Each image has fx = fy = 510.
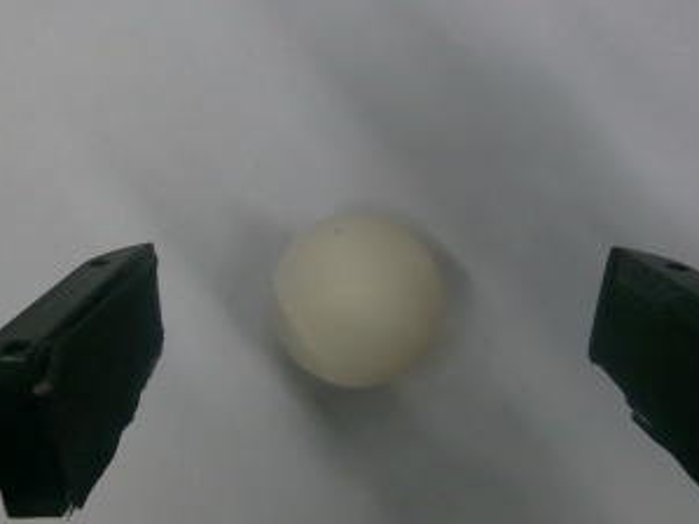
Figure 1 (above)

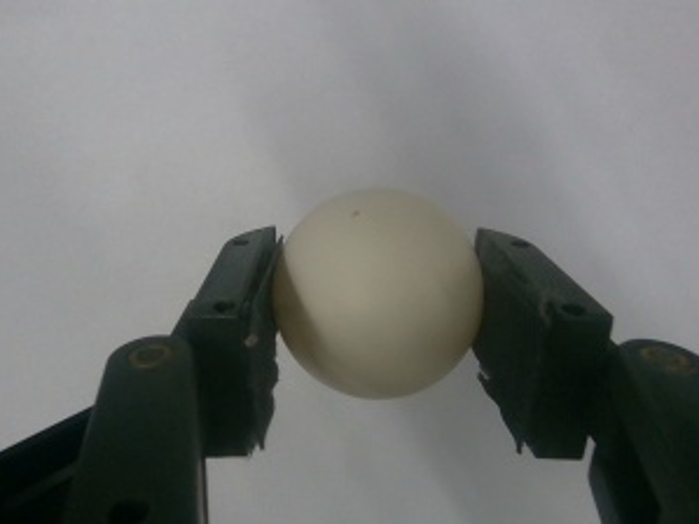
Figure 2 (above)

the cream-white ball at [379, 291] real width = 0.032 meters
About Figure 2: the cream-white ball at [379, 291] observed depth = 0.072 meters
